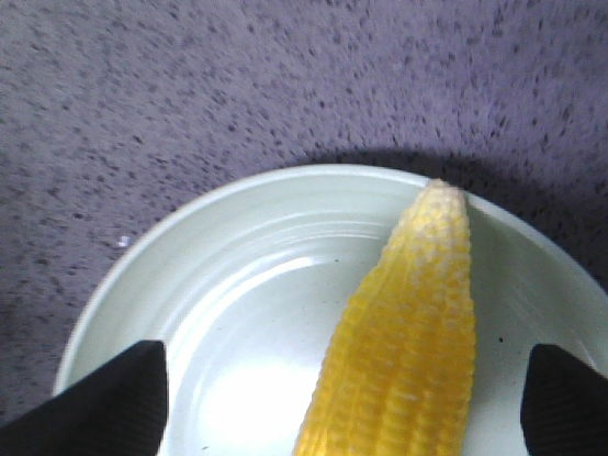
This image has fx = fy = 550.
How do I reposition the tool tip sideways and up or down so it's aimed at the corn seen at (x=376, y=453)?
[a] right 5 millimeters, then up 26 millimeters
[b] right 5 millimeters, then down 26 millimeters
b
Please report the distance between the lens and the corn seen at (x=376, y=453).
[a] 34 millimeters
[b] 272 millimeters
[c] 136 millimeters
[d] 68 millimeters
c
